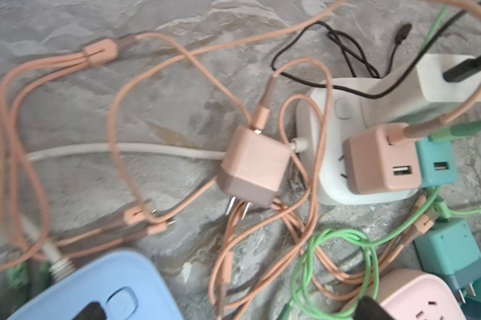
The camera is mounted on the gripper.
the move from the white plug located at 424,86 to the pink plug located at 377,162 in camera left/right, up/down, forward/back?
29 mm to the left / 46 mm down / 2 mm forward
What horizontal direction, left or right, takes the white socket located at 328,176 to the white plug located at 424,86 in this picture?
right
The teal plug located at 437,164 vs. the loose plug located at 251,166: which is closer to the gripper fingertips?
the loose plug
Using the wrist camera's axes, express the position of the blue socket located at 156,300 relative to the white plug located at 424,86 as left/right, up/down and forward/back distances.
170 mm to the left / 126 mm down / 3 mm back
